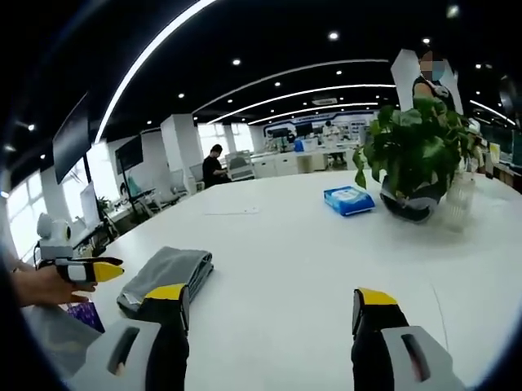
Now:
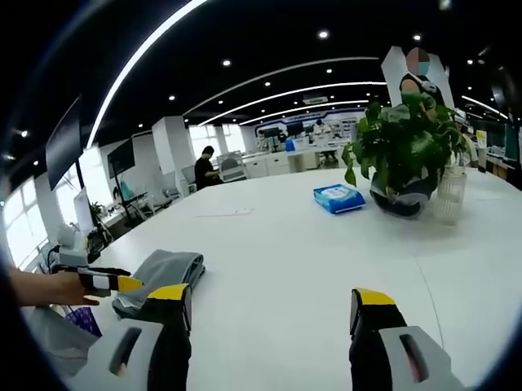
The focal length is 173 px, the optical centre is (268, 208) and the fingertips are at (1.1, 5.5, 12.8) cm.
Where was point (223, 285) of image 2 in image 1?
[229, 284]
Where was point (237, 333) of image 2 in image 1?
[243, 333]
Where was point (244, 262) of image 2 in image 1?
[252, 262]
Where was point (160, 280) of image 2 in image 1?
[167, 277]
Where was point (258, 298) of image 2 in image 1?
[266, 298]
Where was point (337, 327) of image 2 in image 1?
[340, 328]
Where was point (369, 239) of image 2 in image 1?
[377, 242]
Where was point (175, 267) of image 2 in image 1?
[183, 265]
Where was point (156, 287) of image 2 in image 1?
[155, 286]
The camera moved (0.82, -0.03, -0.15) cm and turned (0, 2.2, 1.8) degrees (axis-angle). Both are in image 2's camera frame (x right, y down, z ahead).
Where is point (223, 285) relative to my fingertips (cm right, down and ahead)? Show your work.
In image 1: (229, 284)
Lens distortion: small
With the camera's turn undone = (229, 284) rotated by (0, -2.2, -1.8) degrees = (224, 286)
Disparity in x = 224 - 223 = 1 px, too small to triangulate
Depth ≈ 28.0 cm
Right of the camera ≈ -8.1 cm
Down from the camera ≈ 13.8 cm
From the fingertips = (right, down, depth) - fingertips = (-8.1, 13.8, 28.0) - (1.1, 5.5, 12.8) = (-9.2, 8.3, 15.2) cm
Would the fingertips close on that exact spot? no
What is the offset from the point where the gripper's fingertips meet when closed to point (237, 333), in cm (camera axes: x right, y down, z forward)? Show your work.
In image 1: (243, 333)
Lens distortion: too large to triangulate
Depth ≈ 18.2 cm
Right of the camera ≈ -4.0 cm
Down from the camera ≈ 16.6 cm
From the fingertips = (right, down, depth) - fingertips = (-4.0, 16.6, 18.2) - (1.1, 5.5, 12.8) = (-5.1, 11.1, 5.4) cm
Would the fingertips close on that exact spot? no
